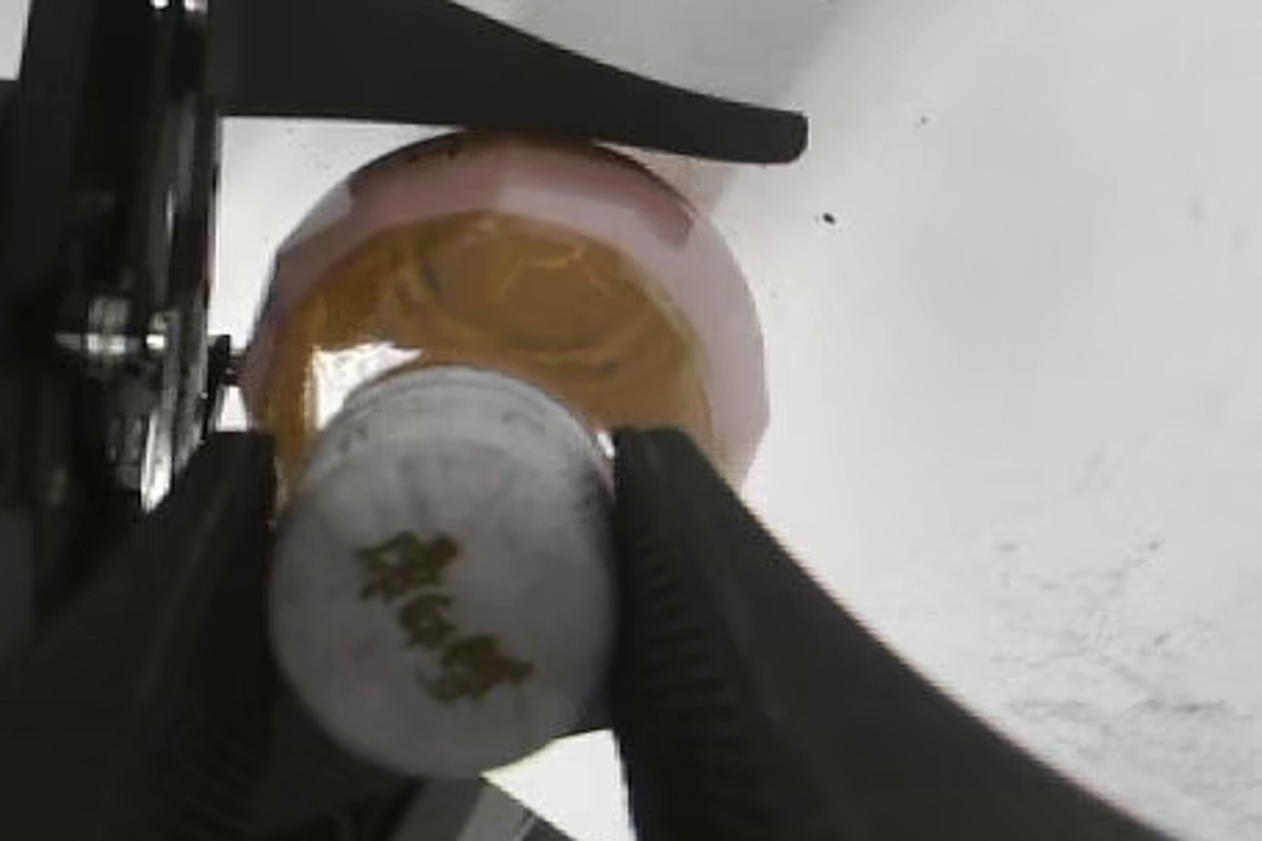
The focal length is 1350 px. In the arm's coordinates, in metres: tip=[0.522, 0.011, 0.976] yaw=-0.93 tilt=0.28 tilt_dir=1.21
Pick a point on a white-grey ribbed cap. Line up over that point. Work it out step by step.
White-grey ribbed cap: at (444, 593)
Where the gripper would land: (450, 535)
Offset right in the image ≈ 0.002 m
Offset up in the image ≈ 0.002 m
Image right, in the arm's axes = (cos(yaw), sin(yaw)) = (cos(-0.93), sin(-0.93)) = (0.598, -0.802)
Image up, in the arm's axes = (-sin(yaw), cos(yaw)) = (0.802, 0.598)
Move = offset right * image right + offset up * image up = 0.002 * (0.598, -0.802) + 0.002 * (0.802, 0.598) = (0.003, 0.000) m
New position = tip + move = (0.522, 0.011) + (0.003, 0.000) = (0.525, 0.011) m
Distance to move = sqrt(0.003^2 + 0.000^2) = 0.003 m
Lined up already (within 0.02 m)? 0.003 < 0.02, so yes
